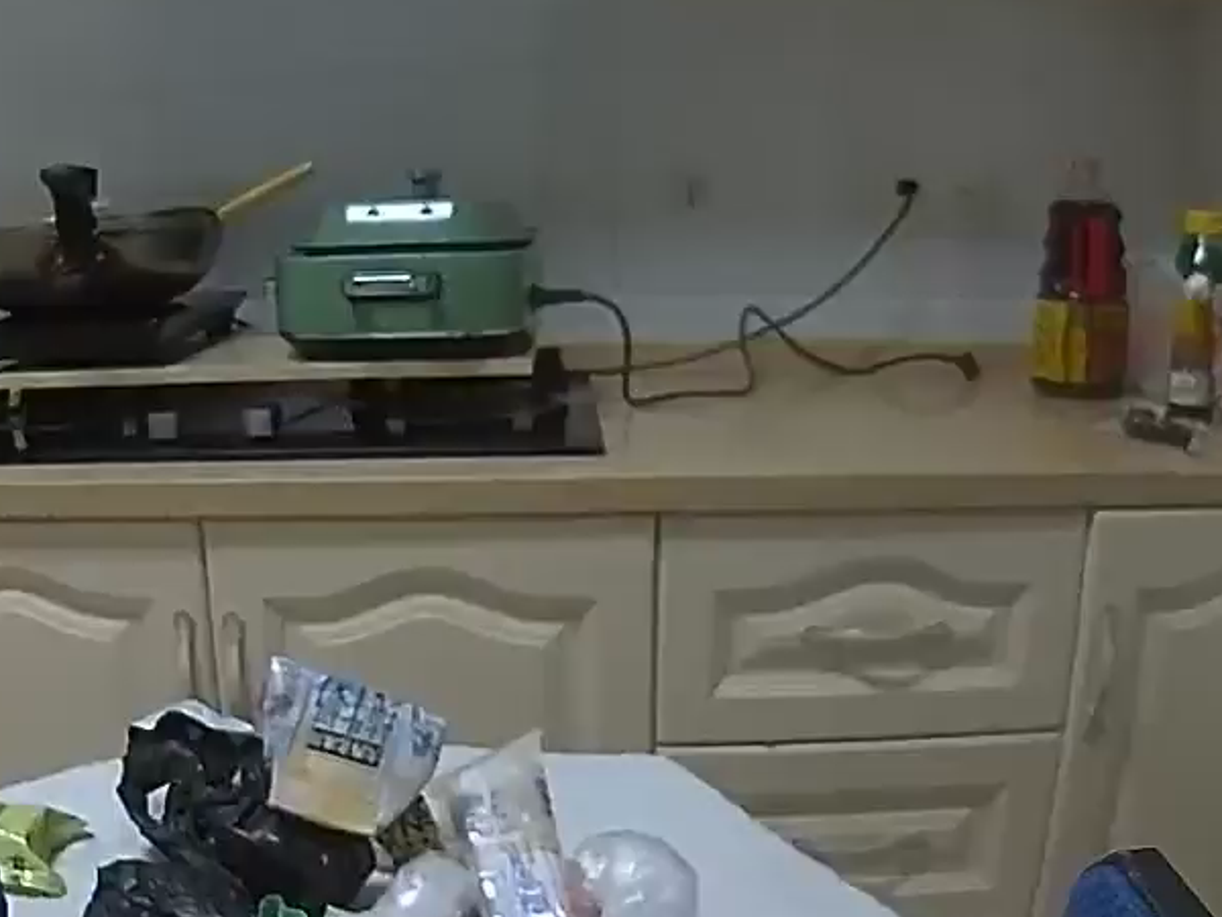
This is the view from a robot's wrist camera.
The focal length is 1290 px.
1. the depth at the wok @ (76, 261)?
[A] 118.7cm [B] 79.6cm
[A] 118.7cm
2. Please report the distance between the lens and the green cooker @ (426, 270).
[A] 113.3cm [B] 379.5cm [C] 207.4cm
[A] 113.3cm
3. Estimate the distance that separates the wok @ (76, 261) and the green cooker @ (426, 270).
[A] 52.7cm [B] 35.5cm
[B] 35.5cm
